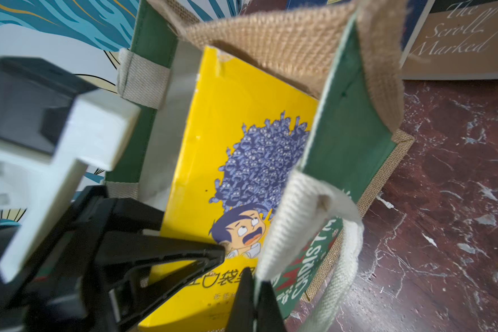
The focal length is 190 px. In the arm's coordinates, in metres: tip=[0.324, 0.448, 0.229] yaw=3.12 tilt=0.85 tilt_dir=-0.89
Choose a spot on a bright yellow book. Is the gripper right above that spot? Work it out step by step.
Bright yellow book: pixel (249, 116)
Where the gripper would land: (345, 227)
Gap right in the picture ~ -0.004 m
Gap up in the picture ~ 0.078 m
Picture right, in the arm's axes = (cos(yaw), sin(yaw)) = (cos(3.12), sin(3.12)) = (-1.000, 0.022)
Picture up, in the arm's axes = (-sin(yaw), cos(yaw)) = (-0.022, -1.000)
Move = gap right * picture right + gap up * picture up = -0.004 * (-1.000, 0.022) + 0.078 * (-0.022, -1.000) = (0.002, -0.078) m
New position = tip + move = (0.324, 0.448) + (0.002, -0.078) = (0.326, 0.370) m
Length of the move = sqrt(0.002**2 + (-0.078)**2) = 0.078 m
Lined up (within 0.02 m)? 0.078 >= 0.02, so no
